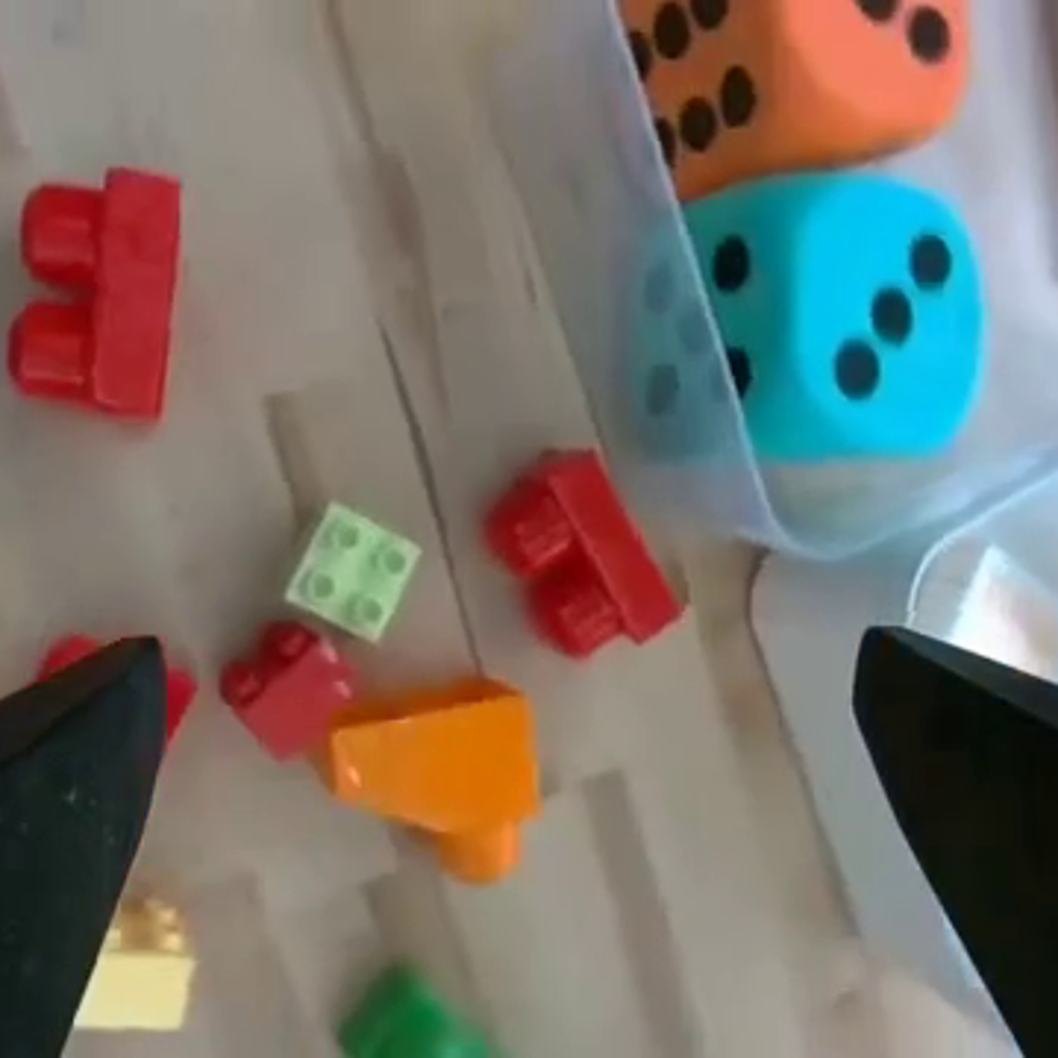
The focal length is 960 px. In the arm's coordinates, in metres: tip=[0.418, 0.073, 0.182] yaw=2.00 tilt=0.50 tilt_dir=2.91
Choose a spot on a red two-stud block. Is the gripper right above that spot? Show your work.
Red two-stud block: pixel (101, 236)
Going straight down, the gripper lands at: (288, 604)
Gap right in the image ~ -0.052 m
Gap up in the image ~ 0.095 m
Image right, in the arm's axes = (cos(yaw), sin(yaw)) = (cos(2.00), sin(2.00)) = (-0.416, 0.909)
Image up, in the arm's axes = (-sin(yaw), cos(yaw)) = (-0.909, -0.416)
Move = gap right * image right + gap up * image up = -0.052 * (-0.416, 0.909) + 0.095 * (-0.909, -0.416) = (-0.065, -0.087) m
Goal = tip + move = (0.418, 0.073) + (-0.065, -0.087) = (0.353, -0.014) m
Length of the move = sqrt((-0.065)**2 + (-0.087)**2) = 0.109 m
Lined up (within 0.02 m)? 0.109 >= 0.02, so no
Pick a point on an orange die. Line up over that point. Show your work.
Orange die: pixel (792, 83)
Going straight down, the gripper lands at: (288, 604)
Gap right in the image ~ 0.127 m
Gap up in the image ~ 0.145 m
Image right, in the arm's axes = (cos(yaw), sin(yaw)) = (cos(2.00), sin(2.00)) = (-0.416, 0.909)
Image up, in the arm's axes = (-sin(yaw), cos(yaw)) = (-0.909, -0.416)
Move = gap right * image right + gap up * image up = 0.127 * (-0.416, 0.909) + 0.145 * (-0.909, -0.416) = (-0.185, 0.055) m
Goal = tip + move = (0.418, 0.073) + (-0.185, 0.055) = (0.233, 0.128) m
Length of the move = sqrt((-0.185)**2 + 0.055**2) = 0.193 m
Lined up already (within 0.02 m)? 0.193 >= 0.02, so no
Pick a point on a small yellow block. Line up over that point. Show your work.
Small yellow block: pixel (145, 965)
Going straight down, the gripper lands at: (288, 604)
Gap right in the image ~ -0.038 m
Gap up in the image ~ -0.093 m
Image right, in the arm's axes = (cos(yaw), sin(yaw)) = (cos(2.00), sin(2.00)) = (-0.416, 0.909)
Image up, in the arm's axes = (-sin(yaw), cos(yaw)) = (-0.909, -0.416)
Move = gap right * image right + gap up * image up = -0.038 * (-0.416, 0.909) + (-0.093) * (-0.909, -0.416) = (0.100, 0.004) m
Goal = tip + move = (0.418, 0.073) + (0.100, 0.004) = (0.518, 0.077) m
Length of the move = sqrt(0.100**2 + 0.004**2) = 0.100 m
Lined up already (within 0.02 m)? 0.100 >= 0.02, so no
